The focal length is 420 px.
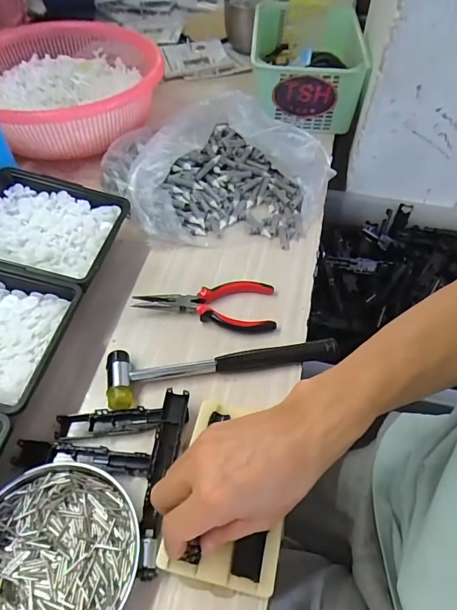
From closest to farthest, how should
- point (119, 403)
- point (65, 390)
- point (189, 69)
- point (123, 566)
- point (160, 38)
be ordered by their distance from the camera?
point (123, 566) < point (119, 403) < point (65, 390) < point (189, 69) < point (160, 38)

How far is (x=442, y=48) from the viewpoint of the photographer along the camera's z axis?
540 millimetres

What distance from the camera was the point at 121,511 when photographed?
0.34 meters

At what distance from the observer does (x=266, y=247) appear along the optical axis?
1.785 feet

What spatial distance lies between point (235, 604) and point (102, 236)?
1.263 ft

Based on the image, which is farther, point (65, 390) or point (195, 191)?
point (195, 191)

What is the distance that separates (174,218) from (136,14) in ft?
2.51

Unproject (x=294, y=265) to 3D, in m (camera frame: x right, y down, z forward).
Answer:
(0.084, -0.050, 0.529)

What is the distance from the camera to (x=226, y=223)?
0.56 m

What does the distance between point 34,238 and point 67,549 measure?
32.7cm

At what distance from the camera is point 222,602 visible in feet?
1.04

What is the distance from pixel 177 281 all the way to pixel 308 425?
11.66 inches

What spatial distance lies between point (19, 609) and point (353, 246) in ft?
2.06

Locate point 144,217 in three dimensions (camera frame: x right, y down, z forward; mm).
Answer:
(-108, -112, 537)

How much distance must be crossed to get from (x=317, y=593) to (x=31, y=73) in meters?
0.83

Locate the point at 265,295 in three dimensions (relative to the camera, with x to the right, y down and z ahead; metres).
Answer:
(0.044, -0.011, 0.497)

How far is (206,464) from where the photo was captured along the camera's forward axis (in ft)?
0.92

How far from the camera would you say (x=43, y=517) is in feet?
1.11

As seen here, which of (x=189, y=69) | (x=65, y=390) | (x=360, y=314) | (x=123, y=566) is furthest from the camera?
(x=189, y=69)

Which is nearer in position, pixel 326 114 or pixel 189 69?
pixel 326 114

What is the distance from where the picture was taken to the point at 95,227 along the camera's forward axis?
19.73 inches

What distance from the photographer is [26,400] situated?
36.3 centimetres

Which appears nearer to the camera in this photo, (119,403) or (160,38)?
(119,403)
